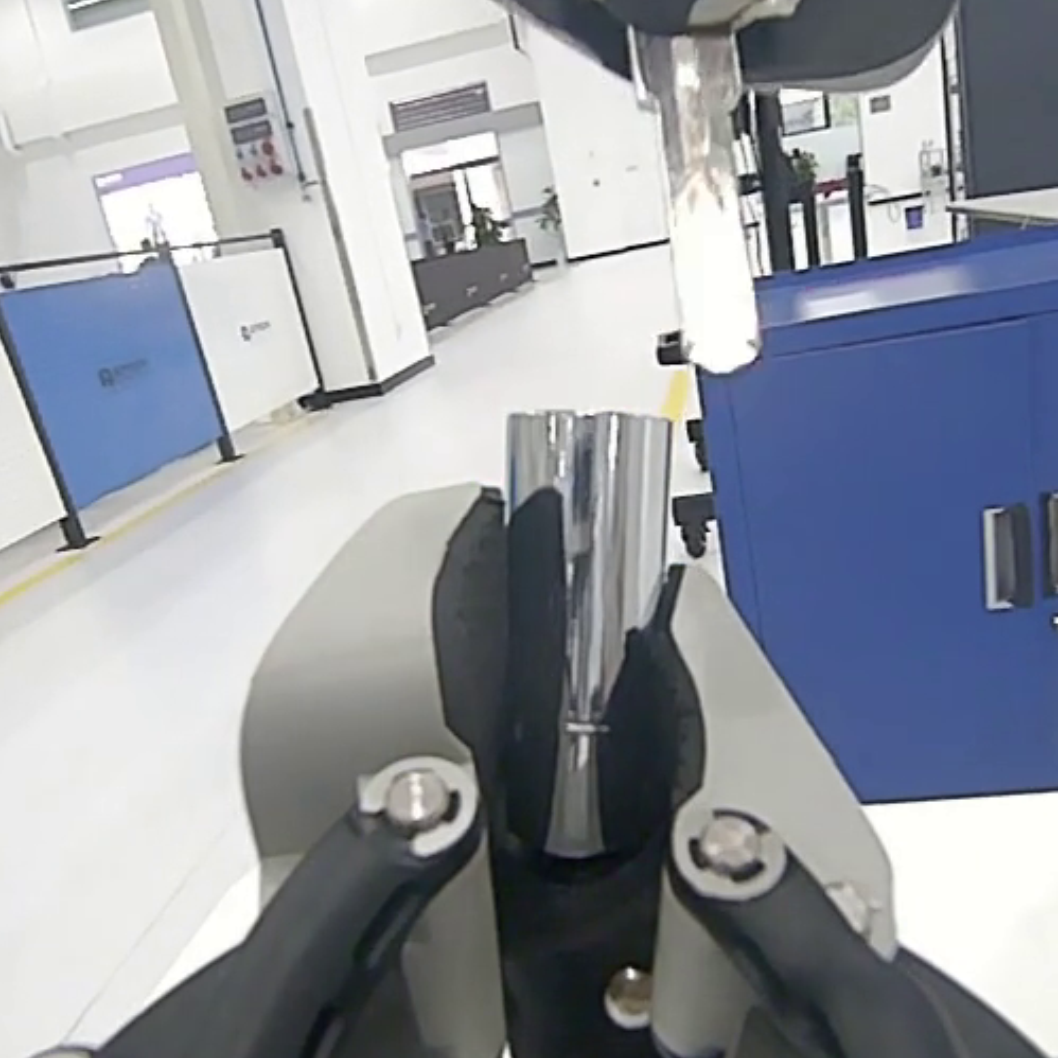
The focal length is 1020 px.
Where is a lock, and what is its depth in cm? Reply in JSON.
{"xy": [590, 520], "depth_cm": 11.4}
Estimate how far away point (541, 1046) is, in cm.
11.1
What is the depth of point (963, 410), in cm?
98.1
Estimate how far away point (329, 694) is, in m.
0.095
